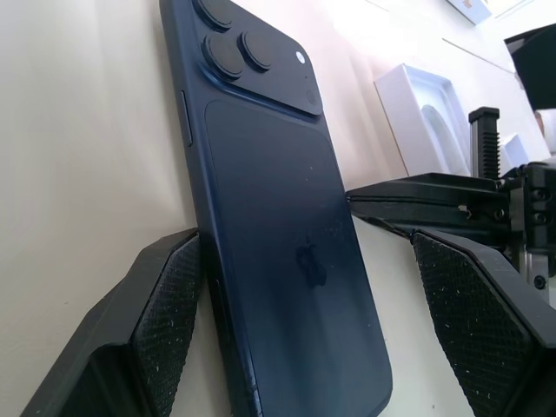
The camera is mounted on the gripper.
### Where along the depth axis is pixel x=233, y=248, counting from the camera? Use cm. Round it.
Roughly 10 cm.

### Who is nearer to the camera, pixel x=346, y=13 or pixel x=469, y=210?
Pixel x=469, y=210.

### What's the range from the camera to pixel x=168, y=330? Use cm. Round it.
Roughly 7 cm.

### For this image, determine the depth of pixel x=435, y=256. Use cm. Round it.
Roughly 9 cm.

